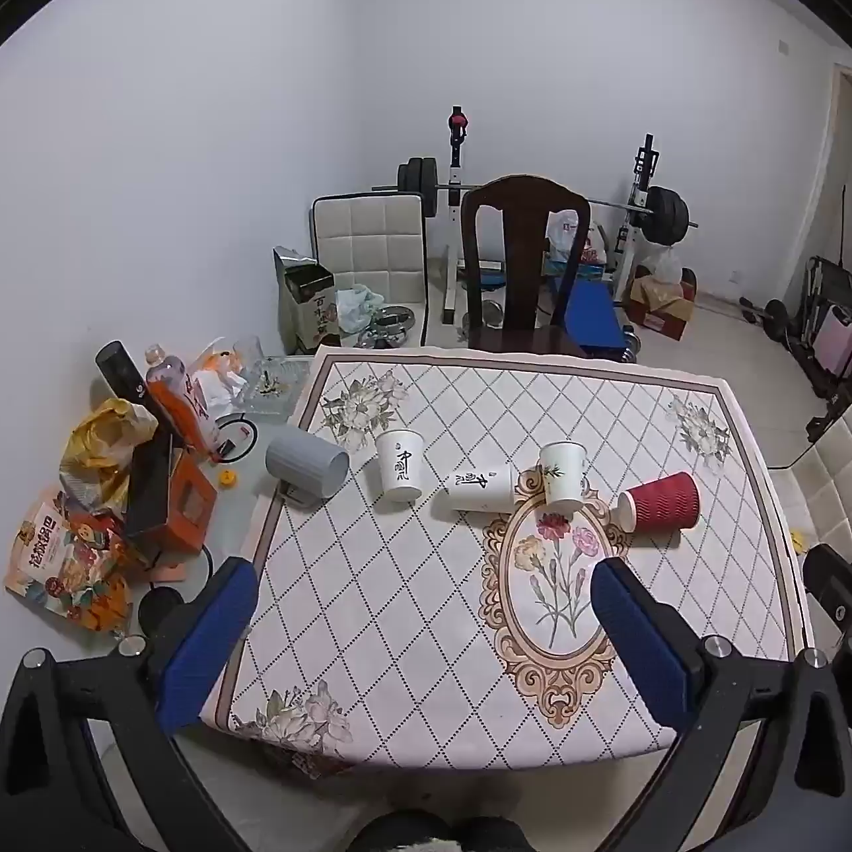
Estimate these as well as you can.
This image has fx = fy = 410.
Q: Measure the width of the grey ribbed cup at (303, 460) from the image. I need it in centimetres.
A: 7.7 cm
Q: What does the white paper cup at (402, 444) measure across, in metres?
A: 0.061 m
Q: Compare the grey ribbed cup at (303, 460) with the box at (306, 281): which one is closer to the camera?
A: The grey ribbed cup
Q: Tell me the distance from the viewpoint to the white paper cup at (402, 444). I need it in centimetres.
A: 57.6 cm
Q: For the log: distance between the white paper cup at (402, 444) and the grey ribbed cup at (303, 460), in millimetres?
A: 142 mm
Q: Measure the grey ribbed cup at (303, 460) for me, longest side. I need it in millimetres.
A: 123 mm
